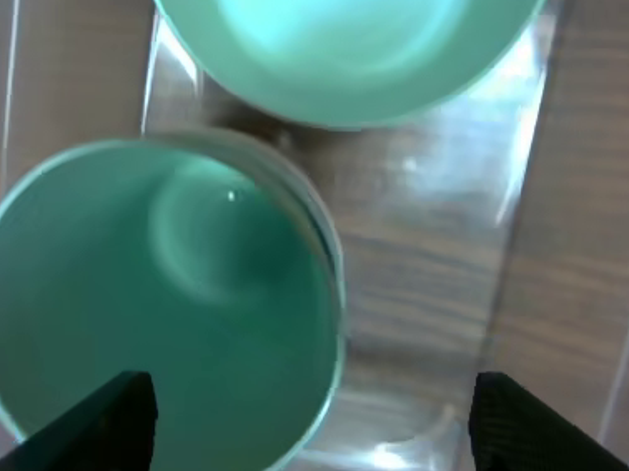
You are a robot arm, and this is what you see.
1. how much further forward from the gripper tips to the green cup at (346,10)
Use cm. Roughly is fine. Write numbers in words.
fourteen centimetres
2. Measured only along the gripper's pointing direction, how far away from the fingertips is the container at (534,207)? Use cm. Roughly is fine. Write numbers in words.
thirteen centimetres
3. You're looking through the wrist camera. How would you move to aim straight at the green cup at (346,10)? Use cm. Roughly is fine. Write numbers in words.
right two centimetres / up five centimetres
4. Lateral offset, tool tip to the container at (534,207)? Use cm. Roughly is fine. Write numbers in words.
right ten centimetres
